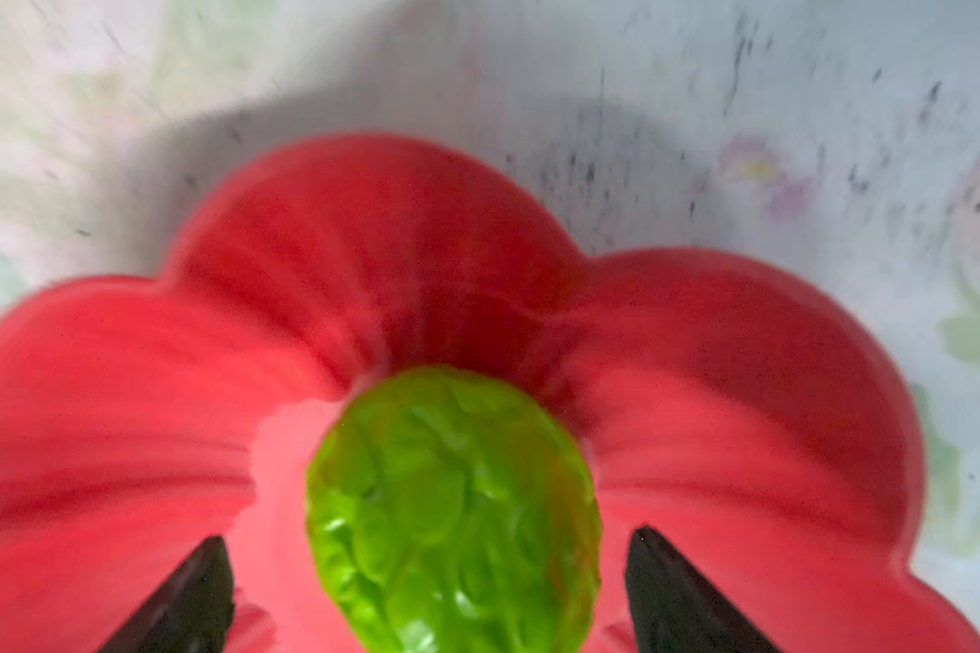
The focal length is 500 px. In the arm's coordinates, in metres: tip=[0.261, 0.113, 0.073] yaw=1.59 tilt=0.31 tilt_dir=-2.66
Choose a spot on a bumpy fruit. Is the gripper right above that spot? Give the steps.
Bumpy fruit: pixel (455, 523)
Going straight down, the gripper lands at: (420, 548)
Offset right in the image ≈ 0.006 m
Offset up in the image ≈ 0.004 m
Image right, in the arm's axes = (cos(yaw), sin(yaw)) = (cos(1.59), sin(1.59)) = (-0.019, 1.000)
Image up, in the arm's axes = (-sin(yaw), cos(yaw)) = (-1.000, -0.019)
Move = offset right × image right + offset up × image up = 0.006 × (-0.019, 1.000) + 0.004 × (-1.000, -0.019) = (-0.004, 0.006) m
Goal = tip + move = (0.261, 0.113) + (-0.004, 0.006) = (0.257, 0.119) m
Distance to move = √((-0.004)² + 0.006²) = 0.007 m
Lined up (within 0.02 m)? 0.007 < 0.02, so yes
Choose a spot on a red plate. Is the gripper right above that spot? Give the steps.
Red plate: pixel (370, 221)
Going straight down, the gripper lands at: (420, 548)
Offset right in the image ≈ -0.016 m
Offset up in the image ≈ 0.055 m
Image right, in the arm's axes = (cos(yaw), sin(yaw)) = (cos(1.59), sin(1.59)) = (-0.019, 1.000)
Image up, in the arm's axes = (-sin(yaw), cos(yaw)) = (-1.000, -0.019)
Move = offset right × image right + offset up × image up = -0.016 × (-0.019, 1.000) + 0.055 × (-1.000, -0.019) = (-0.055, -0.017) m
Goal = tip + move = (0.261, 0.113) + (-0.055, -0.017) = (0.206, 0.096) m
Distance to move = √((-0.055)² + (-0.017)²) = 0.058 m
Lined up (within 0.02 m)? 0.058 ≥ 0.02, so no
